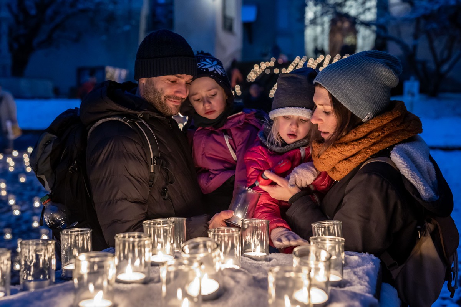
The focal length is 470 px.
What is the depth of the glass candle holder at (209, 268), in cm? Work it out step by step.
Edges: (192, 238), (220, 295)
True size: about 22.8 cm
Size in pixels = sqrt((220 - 192)^2 + (295 - 238)^2) = 64 px
Distance from the camera = focal length * true size / size in pixels = 470 * 22.8 / 64 = 167.4 cm
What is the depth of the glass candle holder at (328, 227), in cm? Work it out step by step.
Edges: (311, 228), (342, 229)
True size: about 13.8 cm
Size in pixels = sqrt((342 - 311)^2 + (229 - 228)^2) = 31 px
Distance from the camera = focal length * true size / size in pixels = 470 * 13.8 / 31 = 209.2 cm
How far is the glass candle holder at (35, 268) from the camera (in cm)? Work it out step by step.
Edges: (37, 239), (37, 289)
True size: about 19.5 cm
Size in pixels = 289 - 239 = 50 px
Distance from the camera = focal length * true size / size in pixels = 470 * 19.5 / 50 = 183.3 cm
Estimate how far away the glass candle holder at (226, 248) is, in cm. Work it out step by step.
Edges: (222, 226), (222, 269)
True size: about 17.9 cm
Size in pixels = 269 - 226 = 43 px
Distance from the camera = focal length * true size / size in pixels = 470 * 17.9 / 43 = 195.7 cm
